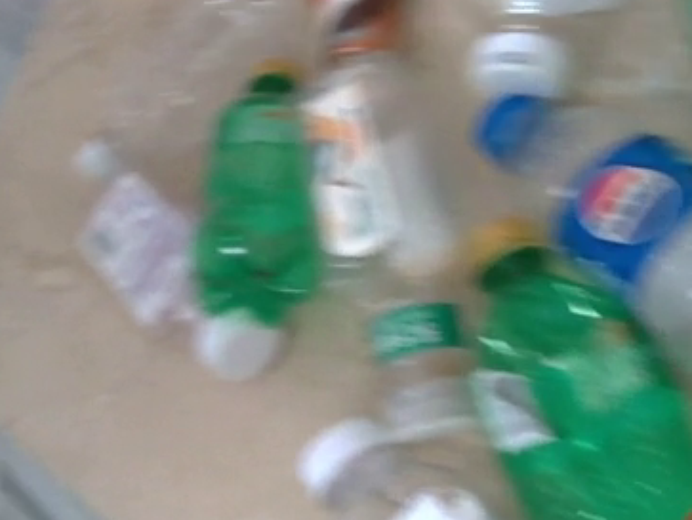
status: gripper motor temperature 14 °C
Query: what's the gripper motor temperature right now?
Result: 14 °C
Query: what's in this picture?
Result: a blurry view of several plastic bottles, some green and some clear with labels, lying on a tan surface.
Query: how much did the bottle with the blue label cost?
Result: can't tell from the photo
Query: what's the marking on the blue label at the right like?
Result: it has a round logo with red and white in it, though it's pretty blurry.
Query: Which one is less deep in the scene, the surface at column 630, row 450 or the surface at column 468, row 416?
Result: the surface at column 630, row 450
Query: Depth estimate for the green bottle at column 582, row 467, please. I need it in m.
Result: 0.252 metres
